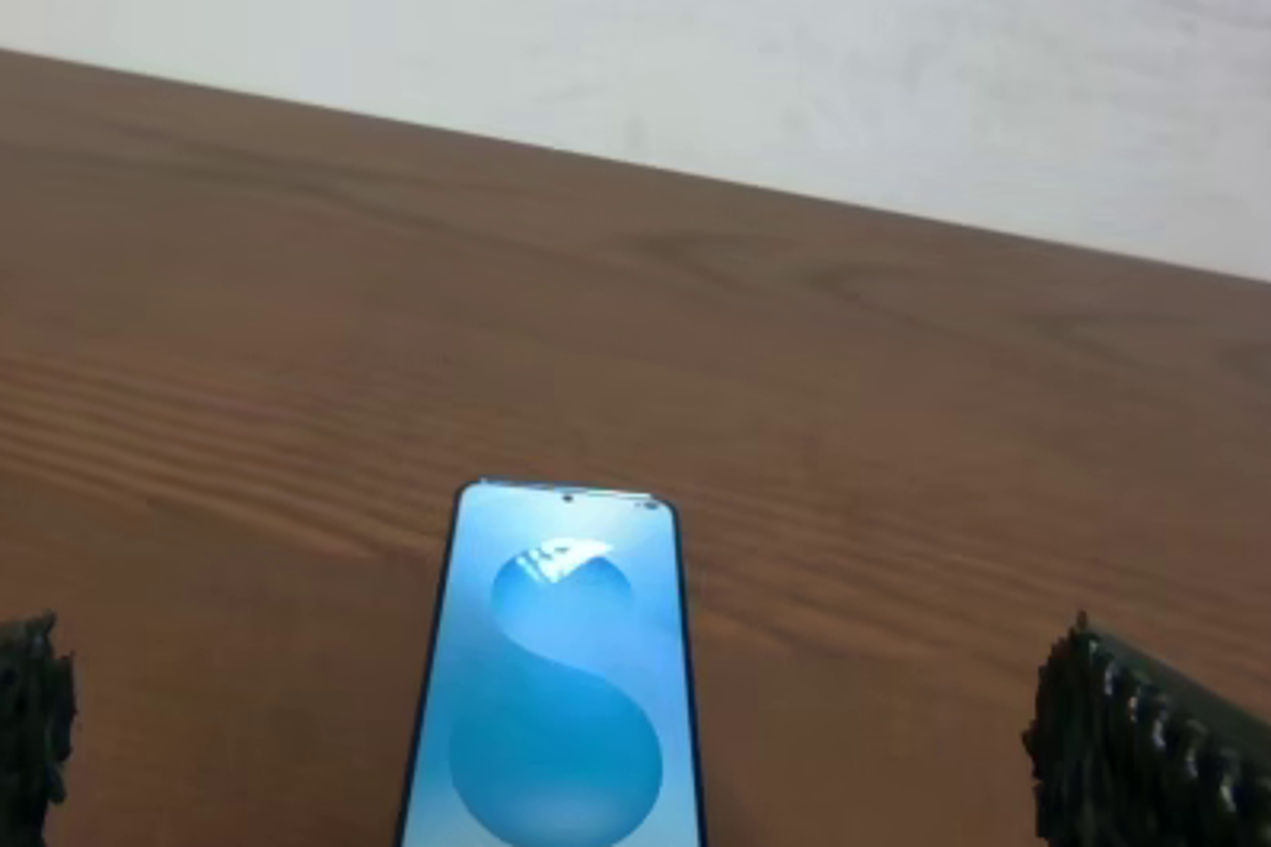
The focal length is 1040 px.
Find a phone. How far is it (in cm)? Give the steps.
Position in the image: (559, 765)
Edge pixels: (425, 684), (692, 684)
Size in pixels = 692 − 425 = 267 px
Actual size ≈ 7.4 cm
Distance from the camera = focal length × actual size / size in pixels = 1040 × 7.4 / 267 = 28.8 cm
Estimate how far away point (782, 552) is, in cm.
35.3
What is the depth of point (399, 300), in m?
0.460
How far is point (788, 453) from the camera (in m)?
0.401
